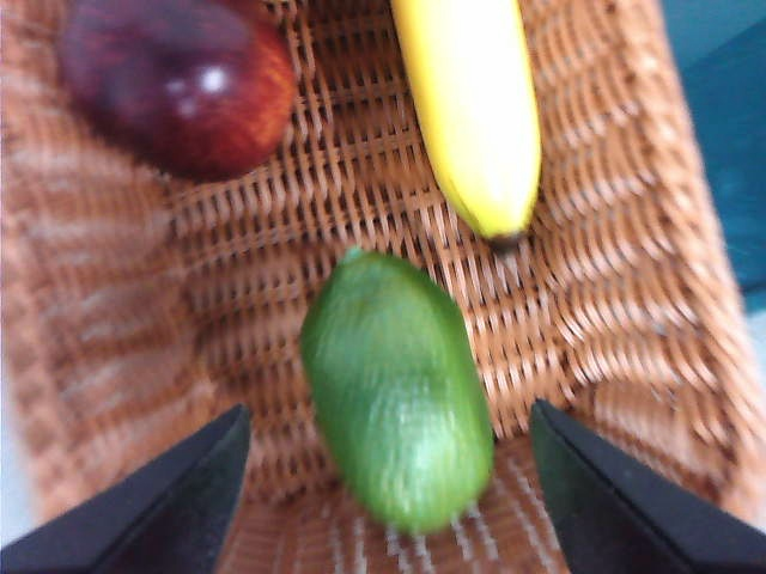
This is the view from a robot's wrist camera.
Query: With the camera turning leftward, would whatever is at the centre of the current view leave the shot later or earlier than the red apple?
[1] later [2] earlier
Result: 2
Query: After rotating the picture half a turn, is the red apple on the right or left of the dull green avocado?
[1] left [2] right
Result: 2
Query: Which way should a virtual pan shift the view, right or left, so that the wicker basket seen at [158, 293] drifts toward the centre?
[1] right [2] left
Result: 2
